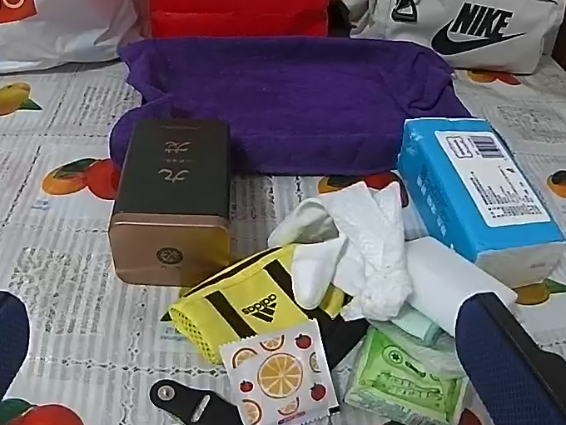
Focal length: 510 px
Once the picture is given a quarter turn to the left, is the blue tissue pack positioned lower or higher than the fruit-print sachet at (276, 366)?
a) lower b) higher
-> b
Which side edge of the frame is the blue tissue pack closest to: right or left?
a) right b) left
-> a
